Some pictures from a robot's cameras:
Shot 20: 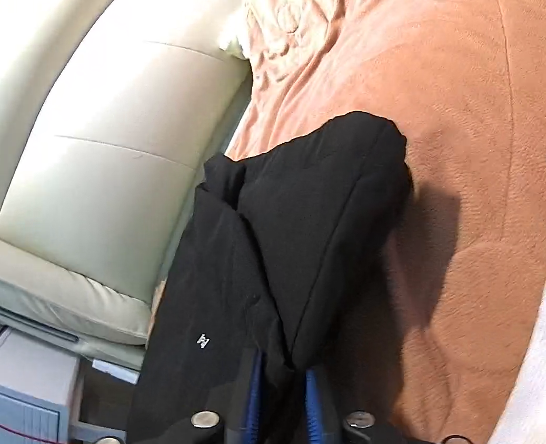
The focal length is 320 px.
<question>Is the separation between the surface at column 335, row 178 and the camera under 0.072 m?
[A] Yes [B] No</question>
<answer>B</answer>
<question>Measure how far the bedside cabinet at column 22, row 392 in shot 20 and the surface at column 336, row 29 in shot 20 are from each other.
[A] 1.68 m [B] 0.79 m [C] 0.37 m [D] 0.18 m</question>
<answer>B</answer>
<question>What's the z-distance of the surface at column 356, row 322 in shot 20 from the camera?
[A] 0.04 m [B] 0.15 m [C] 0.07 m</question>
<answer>B</answer>
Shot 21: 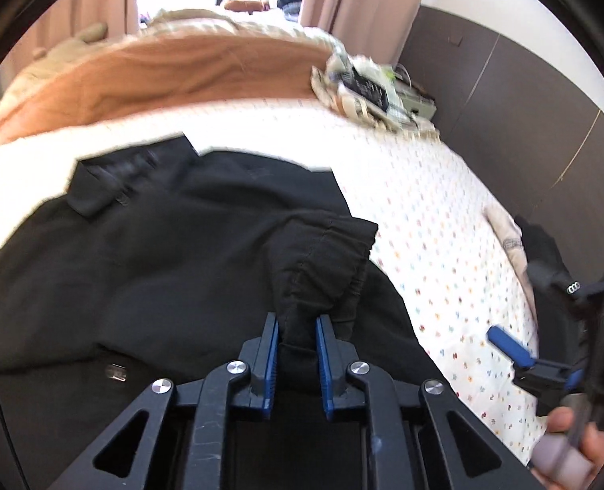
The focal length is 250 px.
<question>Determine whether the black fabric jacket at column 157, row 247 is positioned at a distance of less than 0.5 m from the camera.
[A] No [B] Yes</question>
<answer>B</answer>
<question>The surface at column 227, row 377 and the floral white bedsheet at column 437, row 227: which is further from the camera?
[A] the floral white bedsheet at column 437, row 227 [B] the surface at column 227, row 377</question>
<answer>A</answer>
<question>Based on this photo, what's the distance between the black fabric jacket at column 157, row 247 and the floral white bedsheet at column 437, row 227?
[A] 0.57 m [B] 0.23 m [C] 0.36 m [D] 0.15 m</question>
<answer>C</answer>
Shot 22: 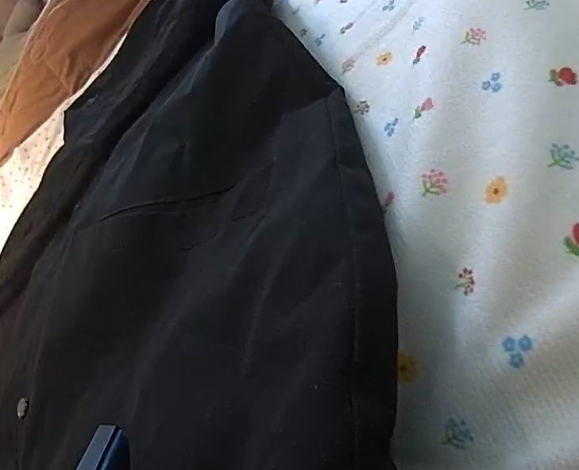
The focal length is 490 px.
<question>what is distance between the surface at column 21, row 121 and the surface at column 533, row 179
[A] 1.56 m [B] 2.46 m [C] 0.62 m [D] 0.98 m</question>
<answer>D</answer>
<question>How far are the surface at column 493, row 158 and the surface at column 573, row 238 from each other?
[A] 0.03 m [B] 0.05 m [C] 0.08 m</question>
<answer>A</answer>
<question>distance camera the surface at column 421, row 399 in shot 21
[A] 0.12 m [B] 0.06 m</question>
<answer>B</answer>
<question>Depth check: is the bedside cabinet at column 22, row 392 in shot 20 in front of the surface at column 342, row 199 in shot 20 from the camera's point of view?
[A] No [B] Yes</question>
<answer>A</answer>
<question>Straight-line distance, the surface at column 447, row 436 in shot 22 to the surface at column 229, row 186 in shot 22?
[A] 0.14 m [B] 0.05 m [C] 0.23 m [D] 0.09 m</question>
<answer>A</answer>
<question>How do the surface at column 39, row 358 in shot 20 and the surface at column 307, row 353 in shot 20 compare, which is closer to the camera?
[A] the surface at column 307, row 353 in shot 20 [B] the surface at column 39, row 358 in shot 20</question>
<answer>A</answer>
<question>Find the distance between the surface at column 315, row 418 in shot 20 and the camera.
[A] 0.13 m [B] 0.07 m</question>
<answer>B</answer>
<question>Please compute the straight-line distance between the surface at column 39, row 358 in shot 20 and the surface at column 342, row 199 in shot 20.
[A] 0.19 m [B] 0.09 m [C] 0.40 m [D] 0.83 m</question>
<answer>D</answer>
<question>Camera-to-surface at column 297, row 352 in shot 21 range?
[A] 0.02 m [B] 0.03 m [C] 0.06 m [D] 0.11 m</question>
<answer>D</answer>
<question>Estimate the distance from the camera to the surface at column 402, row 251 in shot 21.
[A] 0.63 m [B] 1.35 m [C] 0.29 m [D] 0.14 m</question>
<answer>C</answer>
